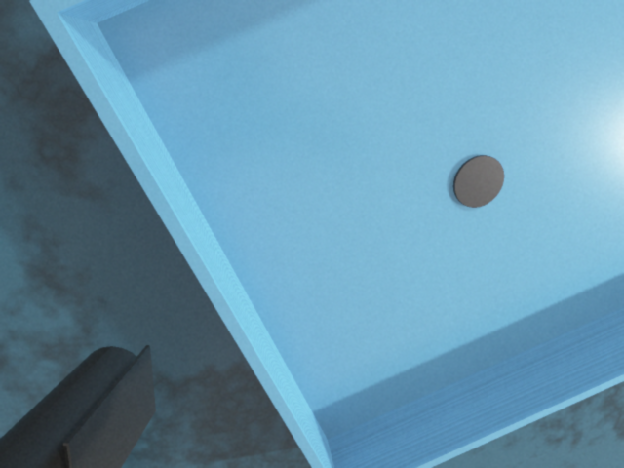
<question>If you stretched a string from the tray seen at x=365, y=208 straight to the coin seen at x=479, y=180, how long would it be? Use a full sentence.</question>
<answer>Going straight from the tray seen at x=365, y=208 to the coin seen at x=479, y=180 covers 2.2 inches.</answer>
<question>Report the depth value at the coin seen at x=479, y=180. Use a full sentence.</question>
<answer>The coin seen at x=479, y=180 sits 7.9 inches from the camera.</answer>
<question>what depth is pixel x=17, y=377 at
Use a full sentence.</question>
<answer>The camera is separated from pixel x=17, y=377 by 8.0 inches.</answer>
<question>Tell me the distance from the camera to the tray seen at x=365, y=208. Use a full sentence.</question>
<answer>By my estimate, the tray seen at x=365, y=208 is 7.8 inches from the camera.</answer>
